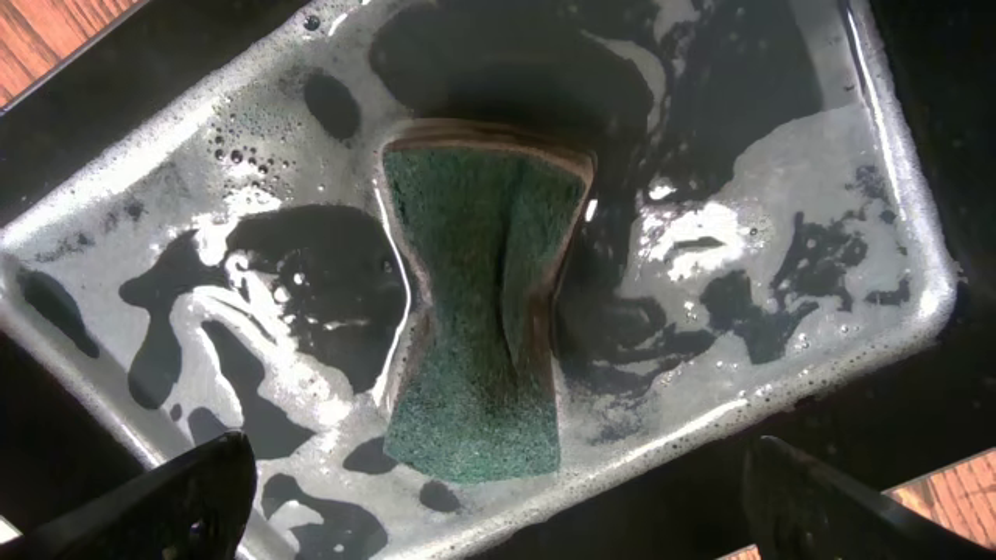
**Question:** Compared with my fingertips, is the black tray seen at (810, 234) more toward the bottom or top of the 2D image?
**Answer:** The black tray seen at (810, 234) is nearer the top of the 2D image than the fingertips.

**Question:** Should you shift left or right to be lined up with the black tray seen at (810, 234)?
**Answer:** My answer: right.

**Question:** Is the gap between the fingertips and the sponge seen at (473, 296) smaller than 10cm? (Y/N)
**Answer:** Y

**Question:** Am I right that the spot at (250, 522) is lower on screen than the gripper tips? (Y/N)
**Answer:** Y.

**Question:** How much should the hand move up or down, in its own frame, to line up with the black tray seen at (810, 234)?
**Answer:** Roughly 2.1cm up.

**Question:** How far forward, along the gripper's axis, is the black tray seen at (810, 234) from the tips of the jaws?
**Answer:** 6.6cm or so.

